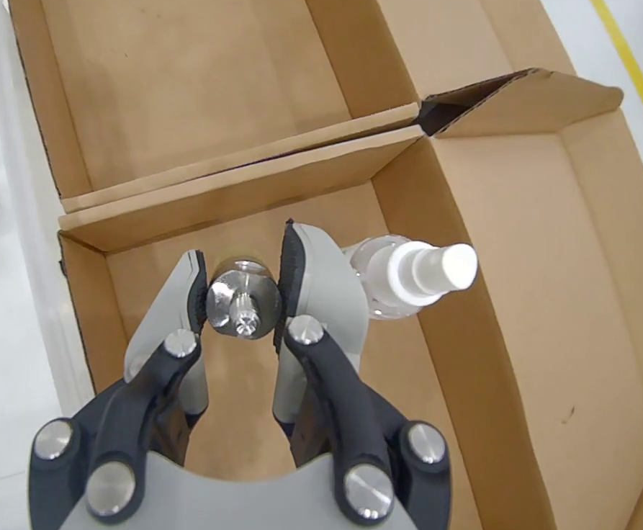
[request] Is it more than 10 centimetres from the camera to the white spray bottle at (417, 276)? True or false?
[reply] true
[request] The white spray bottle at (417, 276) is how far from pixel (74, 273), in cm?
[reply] 16.0 centimetres
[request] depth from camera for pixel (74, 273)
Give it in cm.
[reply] 15.5 centimetres
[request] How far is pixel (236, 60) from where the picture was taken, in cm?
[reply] 25.1 centimetres
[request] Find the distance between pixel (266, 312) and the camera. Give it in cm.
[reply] 11.1 centimetres
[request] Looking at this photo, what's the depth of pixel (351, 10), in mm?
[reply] 233 millimetres
